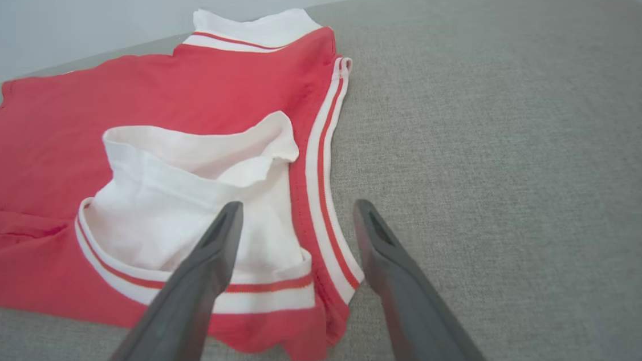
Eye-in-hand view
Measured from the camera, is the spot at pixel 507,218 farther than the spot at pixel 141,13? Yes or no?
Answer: No.
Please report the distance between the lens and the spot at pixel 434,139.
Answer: 16.9 cm.
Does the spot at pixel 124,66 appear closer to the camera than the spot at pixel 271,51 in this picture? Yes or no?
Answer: No.
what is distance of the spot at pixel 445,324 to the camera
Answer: 6.1 cm.
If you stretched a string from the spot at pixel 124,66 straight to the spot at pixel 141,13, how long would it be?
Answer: 34.3 cm.
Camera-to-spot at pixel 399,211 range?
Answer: 14.3 cm.
